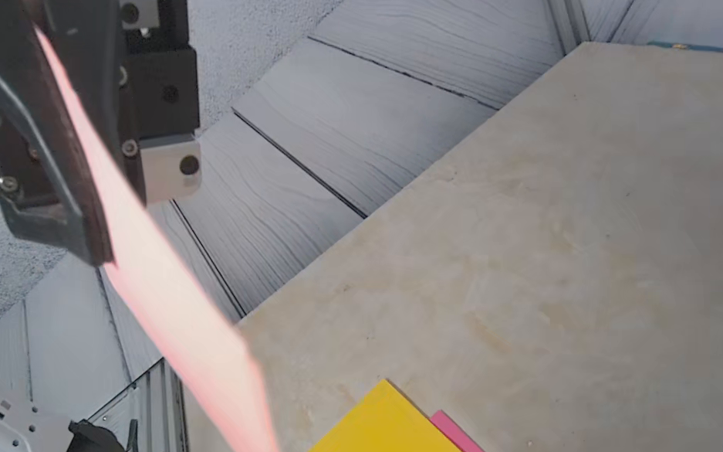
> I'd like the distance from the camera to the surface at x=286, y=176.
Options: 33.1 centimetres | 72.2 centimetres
72.2 centimetres
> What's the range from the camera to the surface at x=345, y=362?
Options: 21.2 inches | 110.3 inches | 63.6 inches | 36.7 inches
21.2 inches
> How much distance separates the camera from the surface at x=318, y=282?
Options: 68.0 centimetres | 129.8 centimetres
68.0 centimetres
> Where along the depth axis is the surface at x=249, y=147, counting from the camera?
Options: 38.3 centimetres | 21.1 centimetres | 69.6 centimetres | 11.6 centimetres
69.6 centimetres
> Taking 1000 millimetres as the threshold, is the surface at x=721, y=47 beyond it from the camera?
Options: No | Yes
No
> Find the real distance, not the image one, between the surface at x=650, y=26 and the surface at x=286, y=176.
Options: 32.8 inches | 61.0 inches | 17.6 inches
17.6 inches
